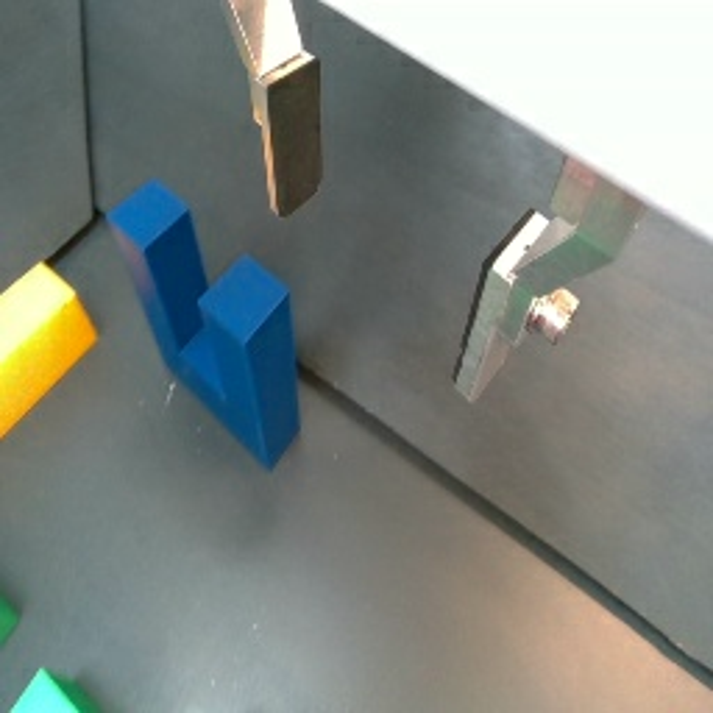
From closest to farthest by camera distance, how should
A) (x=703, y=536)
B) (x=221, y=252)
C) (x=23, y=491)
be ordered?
(x=703, y=536)
(x=23, y=491)
(x=221, y=252)

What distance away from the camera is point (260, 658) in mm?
226

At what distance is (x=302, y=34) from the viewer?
0.937 ft

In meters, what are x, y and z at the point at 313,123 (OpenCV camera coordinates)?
(-0.011, -0.055, 0.134)

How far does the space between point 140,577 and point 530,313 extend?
0.755 ft

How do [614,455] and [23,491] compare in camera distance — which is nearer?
[614,455]

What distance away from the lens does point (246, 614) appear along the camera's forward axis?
9.25 inches

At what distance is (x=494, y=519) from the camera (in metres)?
0.264

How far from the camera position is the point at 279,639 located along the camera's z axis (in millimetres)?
230

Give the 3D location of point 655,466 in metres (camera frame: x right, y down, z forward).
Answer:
(0.163, 0.042, 0.229)

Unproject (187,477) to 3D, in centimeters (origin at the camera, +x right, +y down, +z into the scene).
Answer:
(-9.9, 5.5, 26.8)

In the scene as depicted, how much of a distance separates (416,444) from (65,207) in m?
0.304

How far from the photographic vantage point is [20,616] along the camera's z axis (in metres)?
0.229

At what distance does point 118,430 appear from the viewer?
0.280 m

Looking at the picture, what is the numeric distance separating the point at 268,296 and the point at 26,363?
0.587 ft

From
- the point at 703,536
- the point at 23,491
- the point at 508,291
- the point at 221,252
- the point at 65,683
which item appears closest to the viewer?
the point at 508,291

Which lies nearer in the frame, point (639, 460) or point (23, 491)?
point (639, 460)

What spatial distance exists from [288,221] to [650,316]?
0.218 m

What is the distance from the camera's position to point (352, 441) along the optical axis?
284 mm

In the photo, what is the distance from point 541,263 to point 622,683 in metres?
0.216

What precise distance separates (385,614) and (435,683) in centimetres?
3.6

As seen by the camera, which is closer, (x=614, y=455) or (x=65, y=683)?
(x=65, y=683)

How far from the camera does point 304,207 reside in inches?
11.46
